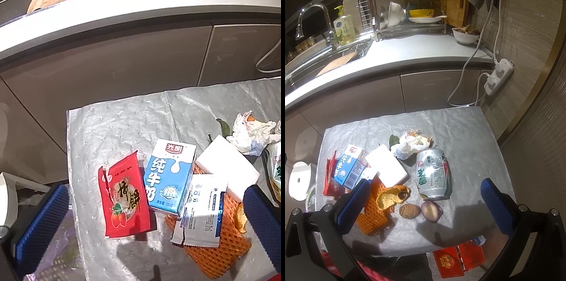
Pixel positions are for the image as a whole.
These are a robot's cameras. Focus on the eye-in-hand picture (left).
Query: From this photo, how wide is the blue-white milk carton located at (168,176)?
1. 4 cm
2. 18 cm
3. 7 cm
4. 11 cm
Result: 3
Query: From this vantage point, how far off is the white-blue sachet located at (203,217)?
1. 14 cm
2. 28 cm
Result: 2
